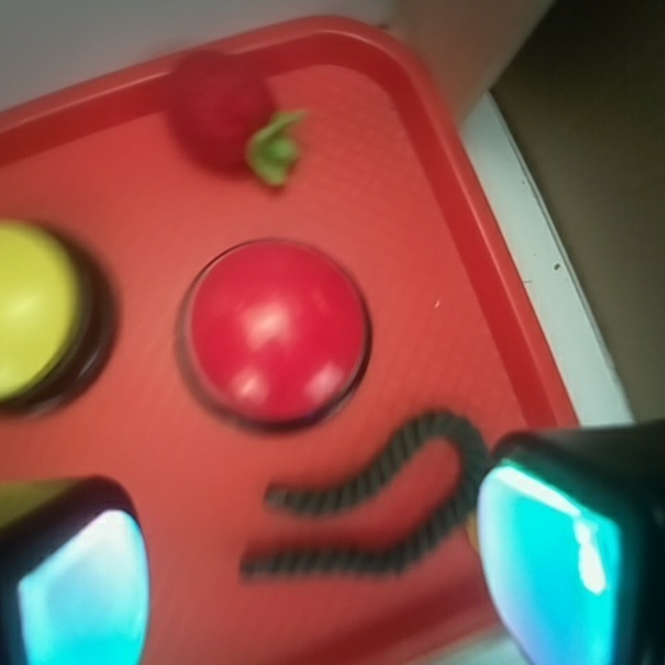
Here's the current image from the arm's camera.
Which way, right or left, is the wrong direction to pan the camera to centre the red tray at column 84, row 160?
Right

For a grab at the centre of this view, which way should the robot correct to get the strawberry toy, left or right?
Left

